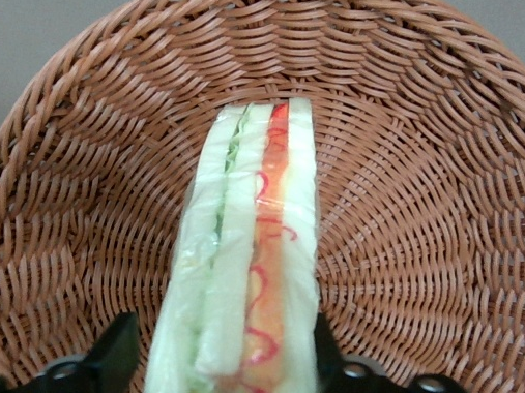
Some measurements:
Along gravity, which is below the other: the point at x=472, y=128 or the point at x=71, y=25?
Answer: the point at x=71, y=25
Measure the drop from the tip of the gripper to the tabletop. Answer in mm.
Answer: roughly 72 millimeters
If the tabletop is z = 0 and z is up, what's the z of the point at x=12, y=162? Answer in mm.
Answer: roughly 54 millimeters
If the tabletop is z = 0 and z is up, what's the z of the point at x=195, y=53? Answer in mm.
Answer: roughly 31 millimeters
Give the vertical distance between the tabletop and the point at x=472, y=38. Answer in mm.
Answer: roughly 54 millimeters
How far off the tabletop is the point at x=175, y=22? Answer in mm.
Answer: roughly 46 millimeters
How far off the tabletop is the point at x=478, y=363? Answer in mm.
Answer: roughly 26 millimeters
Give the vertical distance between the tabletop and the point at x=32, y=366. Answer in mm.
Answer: roughly 41 millimeters
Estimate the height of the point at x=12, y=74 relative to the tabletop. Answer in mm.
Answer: roughly 0 millimeters
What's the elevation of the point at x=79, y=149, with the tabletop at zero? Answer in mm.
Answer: roughly 28 millimeters
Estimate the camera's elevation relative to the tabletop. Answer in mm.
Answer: roughly 229 millimeters
